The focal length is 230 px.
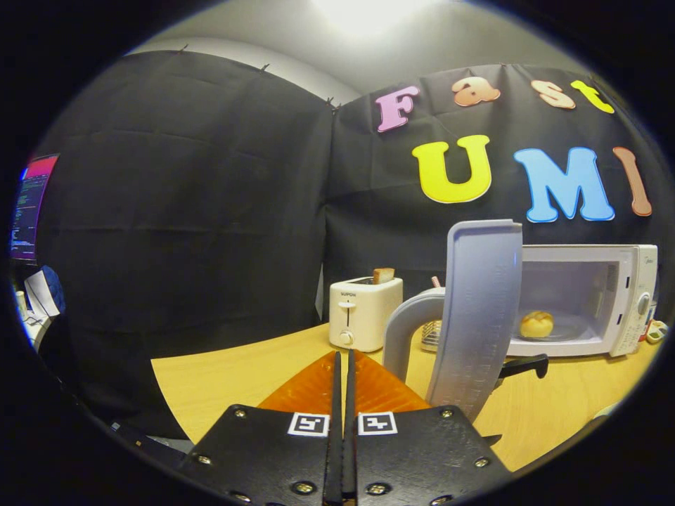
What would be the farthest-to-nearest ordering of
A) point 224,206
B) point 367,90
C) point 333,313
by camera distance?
point 367,90
point 224,206
point 333,313

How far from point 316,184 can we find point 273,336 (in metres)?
0.768

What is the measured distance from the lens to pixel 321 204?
1.014 metres

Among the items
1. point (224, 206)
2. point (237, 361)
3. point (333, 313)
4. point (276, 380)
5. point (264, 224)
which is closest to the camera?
point (276, 380)

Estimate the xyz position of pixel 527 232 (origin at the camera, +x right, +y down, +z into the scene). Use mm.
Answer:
(576, -81, 523)

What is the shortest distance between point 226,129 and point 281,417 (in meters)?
0.959

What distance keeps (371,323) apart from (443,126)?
0.870 meters

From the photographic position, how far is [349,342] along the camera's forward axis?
1.375 feet

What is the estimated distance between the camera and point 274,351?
1.348 ft

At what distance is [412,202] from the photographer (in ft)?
2.599

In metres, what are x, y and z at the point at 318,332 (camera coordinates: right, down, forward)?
(-0.047, 0.222, 0.528)

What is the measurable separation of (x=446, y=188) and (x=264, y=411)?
830 mm

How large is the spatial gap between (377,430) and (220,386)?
0.320 metres

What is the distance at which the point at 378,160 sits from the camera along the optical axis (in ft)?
2.935

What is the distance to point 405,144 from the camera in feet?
2.693

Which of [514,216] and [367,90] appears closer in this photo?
[514,216]

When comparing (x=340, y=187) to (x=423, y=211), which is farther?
(x=340, y=187)

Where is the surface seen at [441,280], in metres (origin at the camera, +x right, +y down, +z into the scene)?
(0.349, 0.105, 0.710)

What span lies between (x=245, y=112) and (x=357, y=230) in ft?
2.492

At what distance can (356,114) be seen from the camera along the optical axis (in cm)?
101.1

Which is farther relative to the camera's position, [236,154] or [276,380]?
[236,154]

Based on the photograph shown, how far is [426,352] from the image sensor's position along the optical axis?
399 millimetres

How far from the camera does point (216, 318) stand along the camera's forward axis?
0.683 meters
